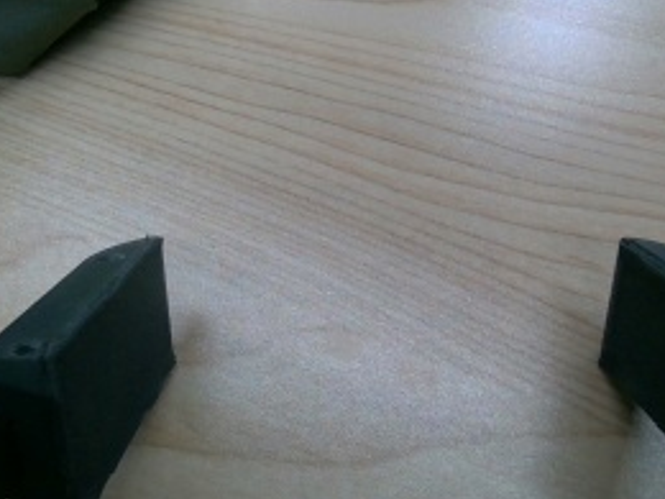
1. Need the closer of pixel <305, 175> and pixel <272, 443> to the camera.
pixel <272, 443>
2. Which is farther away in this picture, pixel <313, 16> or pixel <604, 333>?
pixel <313, 16>
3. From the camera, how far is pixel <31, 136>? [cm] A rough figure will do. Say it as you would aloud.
thirteen centimetres
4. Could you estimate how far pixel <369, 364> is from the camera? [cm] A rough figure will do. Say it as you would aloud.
ten centimetres
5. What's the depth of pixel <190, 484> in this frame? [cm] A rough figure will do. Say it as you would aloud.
nine centimetres
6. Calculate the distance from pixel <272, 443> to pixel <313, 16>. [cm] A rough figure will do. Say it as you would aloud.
eleven centimetres
